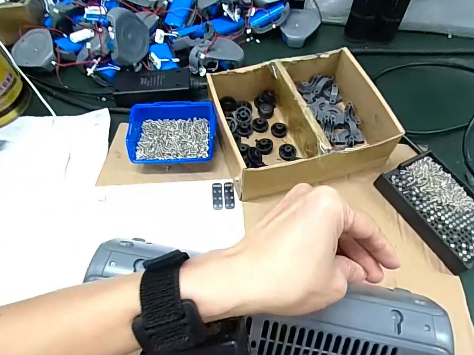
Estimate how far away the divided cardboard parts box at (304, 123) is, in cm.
43.5
